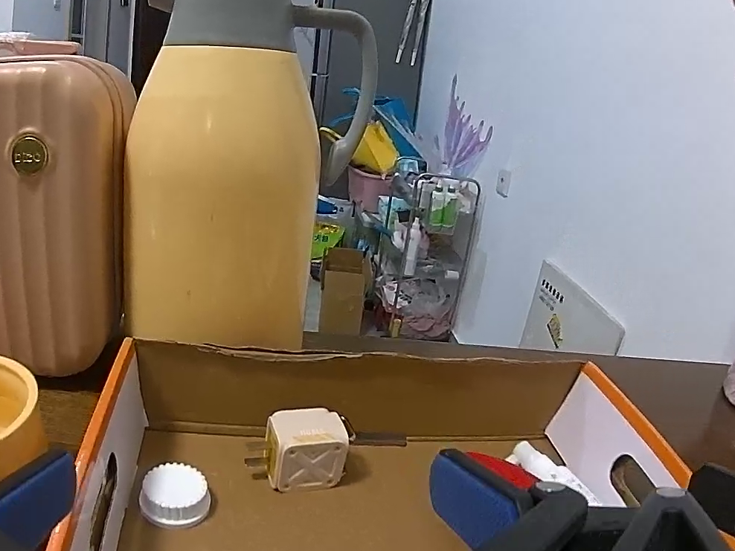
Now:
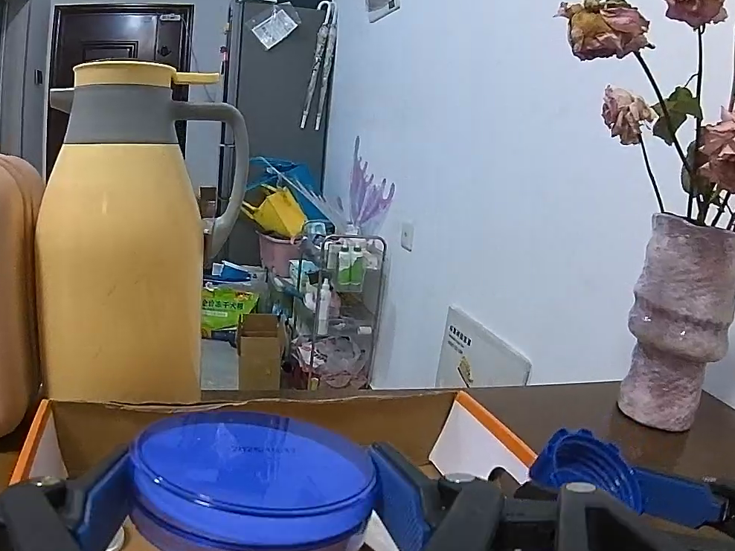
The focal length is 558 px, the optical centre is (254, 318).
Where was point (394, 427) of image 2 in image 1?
[517, 394]
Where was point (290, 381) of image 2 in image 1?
[371, 320]
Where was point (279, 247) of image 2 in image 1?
[369, 182]
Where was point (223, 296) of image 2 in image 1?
hidden
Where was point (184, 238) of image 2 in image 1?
[298, 159]
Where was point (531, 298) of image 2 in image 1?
[631, 261]
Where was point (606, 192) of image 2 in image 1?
[719, 161]
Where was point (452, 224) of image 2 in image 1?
[553, 174]
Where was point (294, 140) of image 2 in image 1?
[389, 74]
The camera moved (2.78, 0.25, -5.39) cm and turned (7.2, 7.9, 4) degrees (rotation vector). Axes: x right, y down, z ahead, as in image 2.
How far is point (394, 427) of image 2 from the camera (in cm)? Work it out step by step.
In image 1: (517, 394)
Lens distortion: too large to triangulate
Depth by eye ≈ 43.2 cm
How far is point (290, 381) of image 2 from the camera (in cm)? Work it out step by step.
In image 1: (371, 320)
Lens distortion: small
Corrected for the turn = (371, 320) rotated by (-7.2, -7.9, -4) degrees = (295, 384)
Shift in x = 295 - 290 = 5 px, too small to triangulate
Depth by eye ≈ 231.6 cm
